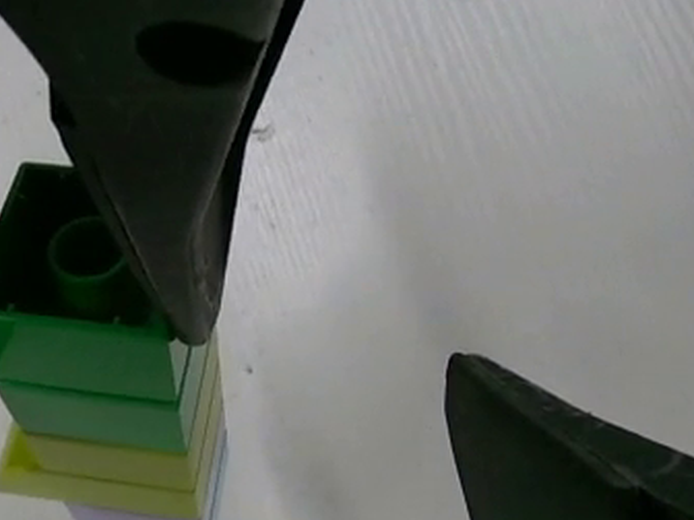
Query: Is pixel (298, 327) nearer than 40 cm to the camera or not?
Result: Yes.
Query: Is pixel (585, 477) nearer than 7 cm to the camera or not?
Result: No.
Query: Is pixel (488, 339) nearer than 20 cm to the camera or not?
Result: No.
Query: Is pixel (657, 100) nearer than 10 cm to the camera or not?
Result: No.
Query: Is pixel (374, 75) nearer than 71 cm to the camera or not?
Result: Yes.
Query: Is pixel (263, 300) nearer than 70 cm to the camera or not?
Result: Yes.
